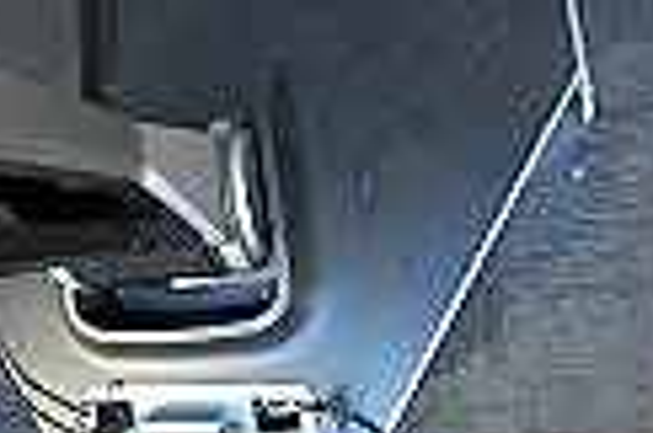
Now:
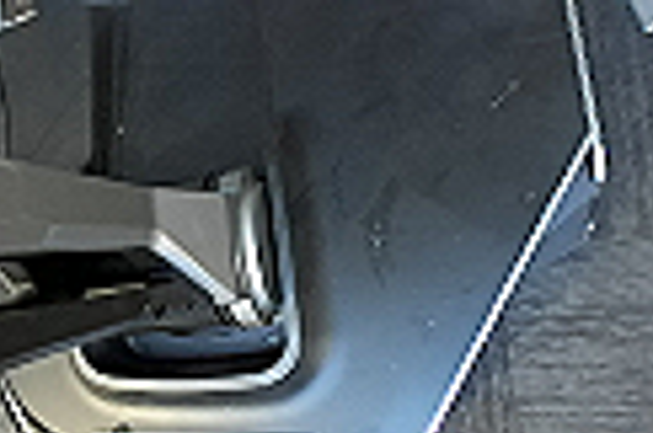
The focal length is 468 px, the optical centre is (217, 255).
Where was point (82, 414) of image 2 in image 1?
[76, 371]
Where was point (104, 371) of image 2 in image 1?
[94, 323]
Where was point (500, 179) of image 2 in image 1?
[489, 120]
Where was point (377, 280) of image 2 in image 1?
[366, 226]
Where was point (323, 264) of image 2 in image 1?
[313, 212]
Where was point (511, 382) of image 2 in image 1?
[502, 341]
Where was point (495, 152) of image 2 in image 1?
[483, 93]
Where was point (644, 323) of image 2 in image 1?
[635, 279]
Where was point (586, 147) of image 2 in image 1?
[575, 82]
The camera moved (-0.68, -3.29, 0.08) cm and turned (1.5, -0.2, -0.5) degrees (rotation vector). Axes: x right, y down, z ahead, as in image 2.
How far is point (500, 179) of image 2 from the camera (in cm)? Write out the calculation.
Match in image 1: (489, 120)
Lens distortion: small
With the camera's turn undone = (489, 120) rotated by (-1.5, 0.2, 0.5) degrees = (490, 135)
Shift in y = 135 - 179 = -44 px
Pixels from centre = 135 - 255 = -120 px
Depth = (focal length × move down - pixels from centre × move ahead) / shift = (468 × (-3.29) - (-120) × 0.08) / (-44) = (-1539.72 - (-9.6)) / (-44) = -1530.12 / (-44) = 34.8 cm
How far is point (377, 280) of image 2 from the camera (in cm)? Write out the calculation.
Match in image 1: (366, 226)
Lens distortion: small
With the camera's turn undone = (366, 226) rotated by (-1.5, 0.2, 0.5) degrees = (368, 240)
Shift in y = 240 - 280 = -40 px
Pixels from centre = 240 - 255 = -15 px
Depth = (focal length × move down - pixels from centre × move ahead) / shift = (468 × (-3.29) - (-15) × 0.08) / (-40) = (-1539.72 - (-1.2)) / (-40) = -1538.52 / (-40) = 38.5 cm
